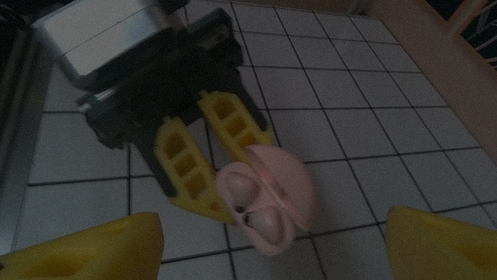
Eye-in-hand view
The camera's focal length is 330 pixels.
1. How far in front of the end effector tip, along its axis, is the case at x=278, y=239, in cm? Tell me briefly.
3.5cm in the pointing direction.
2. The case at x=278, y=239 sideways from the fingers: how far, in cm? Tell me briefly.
My estimate is 0.4cm to the right.
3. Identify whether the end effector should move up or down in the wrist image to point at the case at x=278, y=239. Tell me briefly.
Direction: down.
